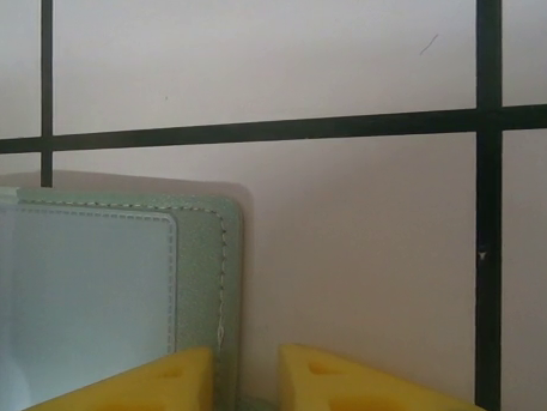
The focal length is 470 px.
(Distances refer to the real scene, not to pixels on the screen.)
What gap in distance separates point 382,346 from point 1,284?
0.089 meters

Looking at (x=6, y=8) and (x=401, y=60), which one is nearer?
(x=401, y=60)

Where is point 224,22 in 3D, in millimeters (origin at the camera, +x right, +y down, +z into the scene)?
(-10, -38, 98)

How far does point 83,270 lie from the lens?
104 millimetres

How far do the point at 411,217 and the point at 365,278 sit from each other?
1.4 cm

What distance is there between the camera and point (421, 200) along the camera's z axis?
86mm

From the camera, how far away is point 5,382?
11.1 cm

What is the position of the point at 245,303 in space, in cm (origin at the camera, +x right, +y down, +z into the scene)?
(-0.6, 2.0, 9.7)

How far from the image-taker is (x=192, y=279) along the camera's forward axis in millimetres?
96

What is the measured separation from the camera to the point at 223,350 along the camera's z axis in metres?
0.095

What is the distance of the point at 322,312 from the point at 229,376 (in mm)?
23

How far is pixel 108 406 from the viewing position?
0.227ft

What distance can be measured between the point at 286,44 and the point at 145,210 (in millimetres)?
45

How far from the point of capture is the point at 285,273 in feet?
0.311

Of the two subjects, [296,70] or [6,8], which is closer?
[296,70]

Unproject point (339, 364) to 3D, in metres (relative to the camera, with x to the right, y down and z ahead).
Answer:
(0.011, 0.027, 0.082)

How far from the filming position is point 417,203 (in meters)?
0.086

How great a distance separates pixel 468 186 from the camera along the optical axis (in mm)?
83

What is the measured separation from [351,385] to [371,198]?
0.033m

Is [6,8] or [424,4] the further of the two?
[6,8]

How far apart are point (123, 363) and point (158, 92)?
0.060m
